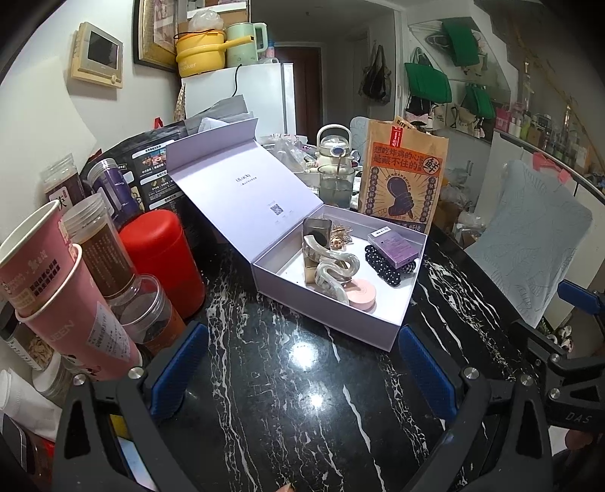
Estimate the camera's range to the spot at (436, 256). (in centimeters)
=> 42.4
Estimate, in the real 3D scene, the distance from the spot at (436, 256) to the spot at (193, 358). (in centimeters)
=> 47.1
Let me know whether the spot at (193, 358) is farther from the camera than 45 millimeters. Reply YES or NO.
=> YES.
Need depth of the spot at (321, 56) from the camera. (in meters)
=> 2.724
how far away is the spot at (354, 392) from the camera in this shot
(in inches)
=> 9.3
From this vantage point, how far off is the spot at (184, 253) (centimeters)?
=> 29.1
